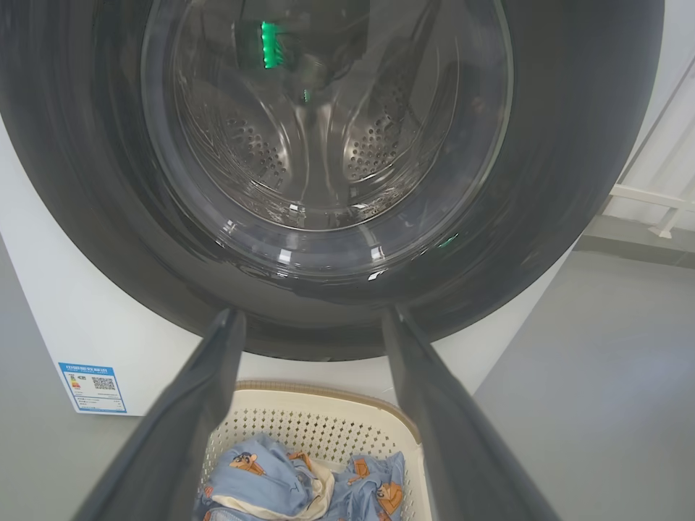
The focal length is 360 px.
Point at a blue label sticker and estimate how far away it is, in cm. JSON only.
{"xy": [90, 378], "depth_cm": 45.0}
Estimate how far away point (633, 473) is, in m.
0.60
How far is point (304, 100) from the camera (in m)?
0.34
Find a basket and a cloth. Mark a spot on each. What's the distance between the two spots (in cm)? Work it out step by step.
Basket: at (334, 424), depth ≈ 49.0 cm
Cloth: at (257, 490), depth ≈ 39.7 cm
Gap across the image ≈ 9.5 cm
Depth gap = 49.0 - 39.7 = 9.3 cm
Total distance = √(gap across the image² + depth gap²) = √(9.5² + 9.3²) = 13.3 cm
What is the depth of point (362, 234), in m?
0.40
